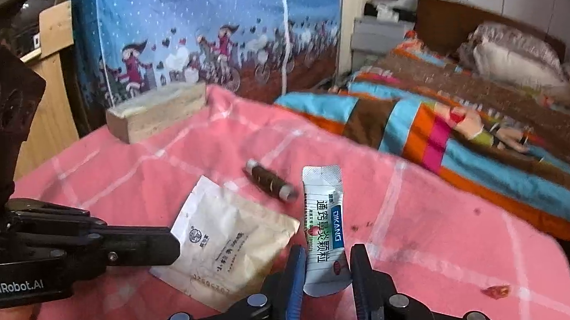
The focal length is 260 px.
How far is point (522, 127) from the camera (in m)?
0.656
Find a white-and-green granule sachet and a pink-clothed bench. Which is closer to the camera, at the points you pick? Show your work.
White-and-green granule sachet: pixel (324, 228), depth: about 12.6 cm
Pink-clothed bench: pixel (431, 241), depth: about 14.6 cm
Compare the depths: 12.6 < 14.6
Closer: white-and-green granule sachet
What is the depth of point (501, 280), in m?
0.122
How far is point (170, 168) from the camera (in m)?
0.190
